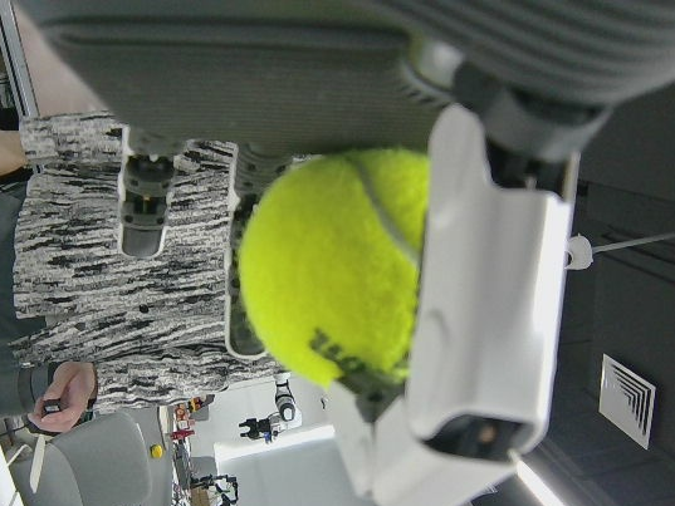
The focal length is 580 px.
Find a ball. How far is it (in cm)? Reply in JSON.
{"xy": [337, 265], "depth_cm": 9.9}
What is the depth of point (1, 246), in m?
1.136
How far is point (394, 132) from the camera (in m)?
0.097
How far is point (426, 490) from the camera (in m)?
0.082
